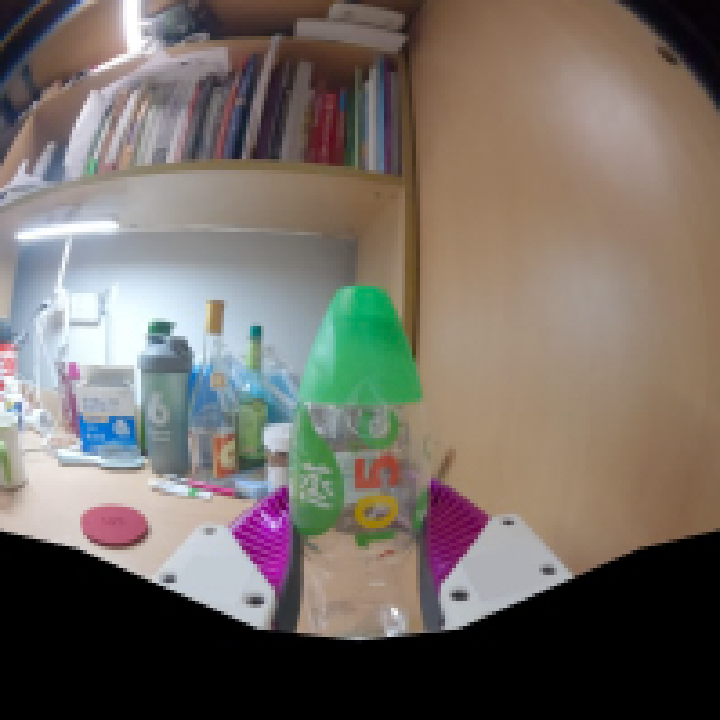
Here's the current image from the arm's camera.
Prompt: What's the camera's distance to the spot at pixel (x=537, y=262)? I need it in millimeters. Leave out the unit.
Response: 215

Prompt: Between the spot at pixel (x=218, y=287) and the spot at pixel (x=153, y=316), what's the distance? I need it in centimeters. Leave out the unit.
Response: 19

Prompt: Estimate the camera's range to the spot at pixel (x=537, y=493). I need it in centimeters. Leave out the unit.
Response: 20

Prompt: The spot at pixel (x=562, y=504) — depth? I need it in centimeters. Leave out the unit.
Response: 17

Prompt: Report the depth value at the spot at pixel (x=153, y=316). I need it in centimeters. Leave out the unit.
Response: 66

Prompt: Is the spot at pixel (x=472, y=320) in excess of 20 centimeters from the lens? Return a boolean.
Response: true

